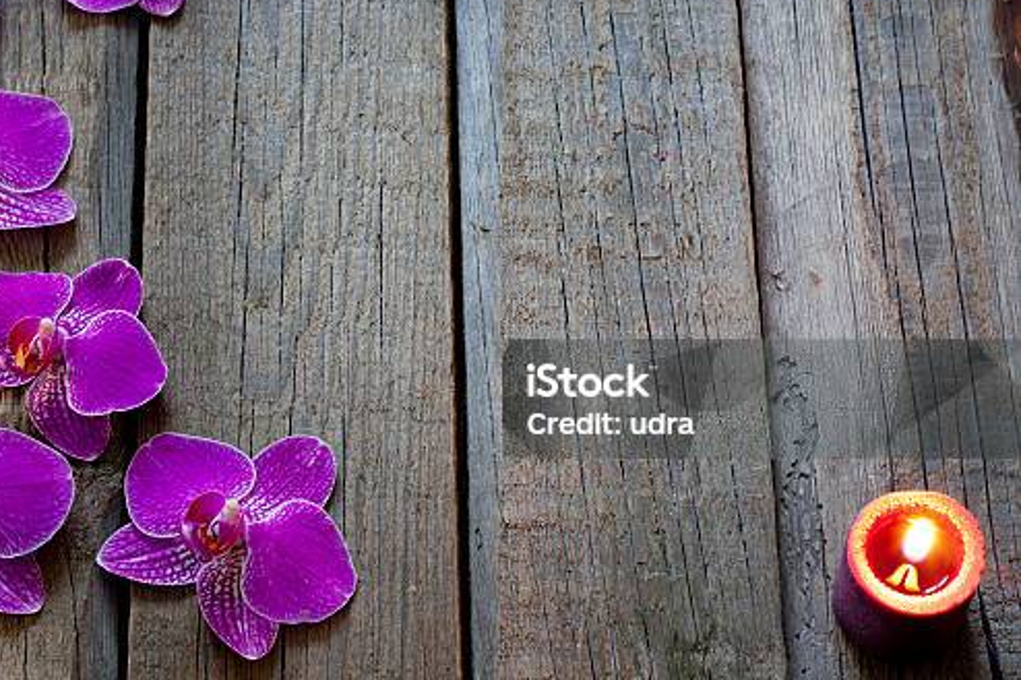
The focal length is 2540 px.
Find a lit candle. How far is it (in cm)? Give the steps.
Position in the image: (908, 571)
Edge pixels: (869, 650), (947, 497)
Span in the image = sqrt((947 - 869)**2 + (650 - 497)**2) = 172 px
Actual span ~ 5.4 cm
Depth = focal length * actual span / span in the image = 2540 * 5.4 / 172 = 79.7 cm
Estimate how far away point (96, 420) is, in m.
0.85
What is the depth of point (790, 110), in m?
0.91
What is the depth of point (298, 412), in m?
0.87
